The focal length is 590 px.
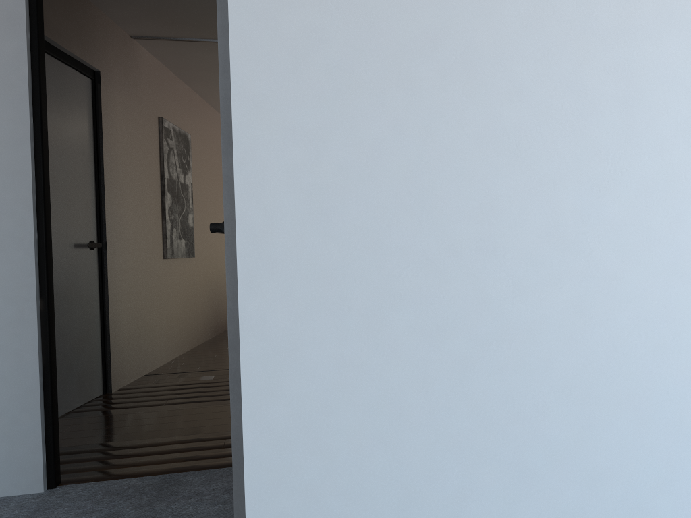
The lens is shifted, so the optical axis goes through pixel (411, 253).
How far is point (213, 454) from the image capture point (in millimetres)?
2636

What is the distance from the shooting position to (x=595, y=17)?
1.02m

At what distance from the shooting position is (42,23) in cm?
232

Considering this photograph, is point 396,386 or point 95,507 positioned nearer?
point 396,386

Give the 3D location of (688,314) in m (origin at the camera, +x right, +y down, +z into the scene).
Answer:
(0.49, 0.11, 1.04)

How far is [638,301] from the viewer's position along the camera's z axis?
103 cm

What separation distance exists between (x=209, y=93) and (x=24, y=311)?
165 inches

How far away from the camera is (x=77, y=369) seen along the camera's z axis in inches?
139

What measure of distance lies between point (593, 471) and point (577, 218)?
17.4 inches

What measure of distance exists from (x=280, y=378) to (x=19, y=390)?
180 centimetres

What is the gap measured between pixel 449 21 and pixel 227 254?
881 mm

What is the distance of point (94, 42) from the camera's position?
12.4 feet

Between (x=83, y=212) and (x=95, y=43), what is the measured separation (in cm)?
109

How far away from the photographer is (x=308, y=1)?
39.0 inches

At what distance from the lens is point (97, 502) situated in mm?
2159

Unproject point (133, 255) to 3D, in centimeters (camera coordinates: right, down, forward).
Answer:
(-200, 2, 427)

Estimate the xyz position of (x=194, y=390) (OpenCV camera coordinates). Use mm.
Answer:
(-1411, 896, 3861)

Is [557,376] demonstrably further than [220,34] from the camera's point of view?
No

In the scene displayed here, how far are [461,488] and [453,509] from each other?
4cm

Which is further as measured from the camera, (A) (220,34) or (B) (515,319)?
(A) (220,34)

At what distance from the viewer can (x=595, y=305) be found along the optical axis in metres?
1.03

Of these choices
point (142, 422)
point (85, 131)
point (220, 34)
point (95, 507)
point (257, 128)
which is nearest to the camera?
point (257, 128)

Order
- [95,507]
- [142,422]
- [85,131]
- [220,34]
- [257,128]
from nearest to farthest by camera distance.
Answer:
[257,128] → [220,34] → [95,507] → [142,422] → [85,131]
